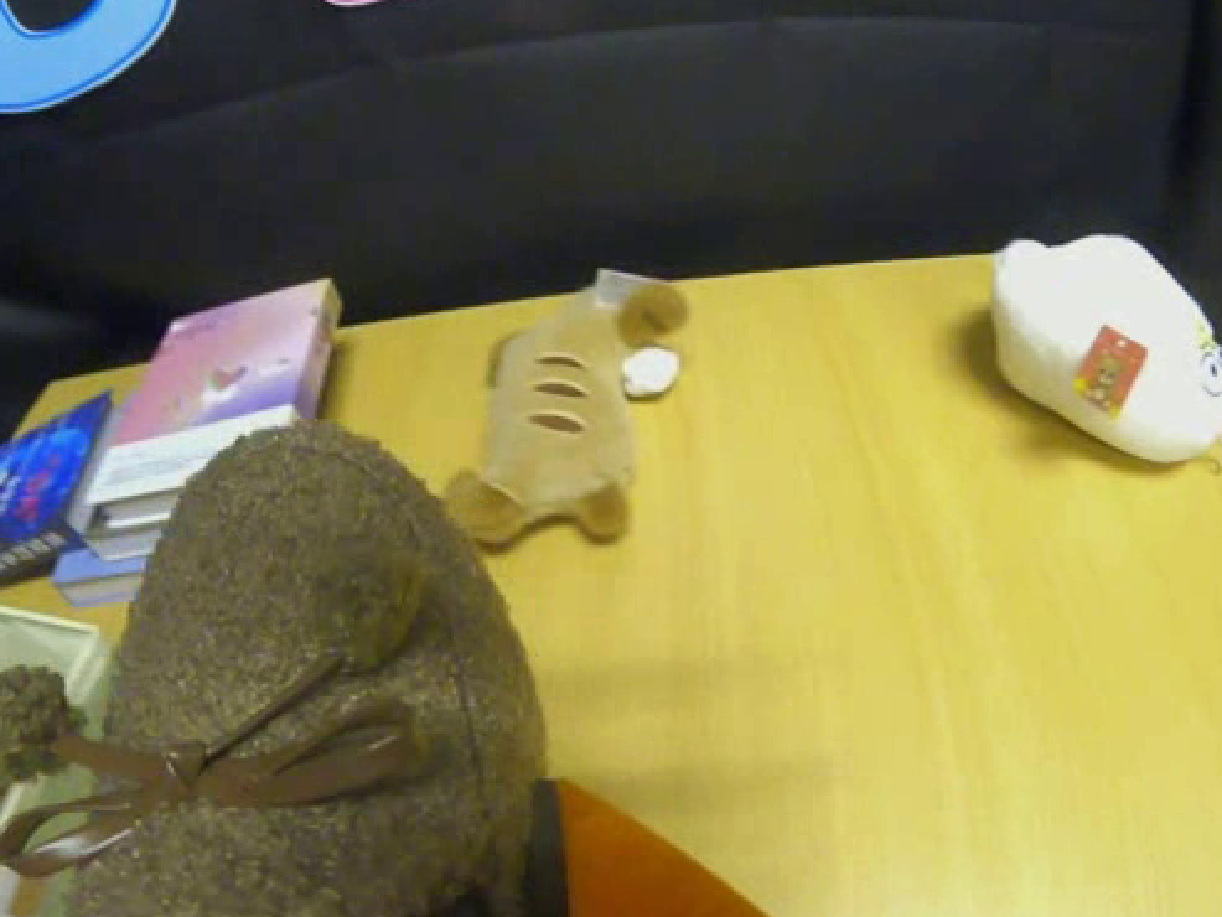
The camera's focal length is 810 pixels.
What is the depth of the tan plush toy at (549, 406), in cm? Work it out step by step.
True size ≈ 9.8 cm
Opposite edges: (488, 389), (629, 429)
Size in pixels = √((629 − 488)² + (429 − 389)²) = 147 px
Distance from the camera = focal length × true size ÷ size in pixels = 810 × 9.8 ÷ 147 = 54.0 cm
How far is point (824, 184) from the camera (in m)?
0.69
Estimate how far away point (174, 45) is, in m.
0.58
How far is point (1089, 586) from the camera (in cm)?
37.7
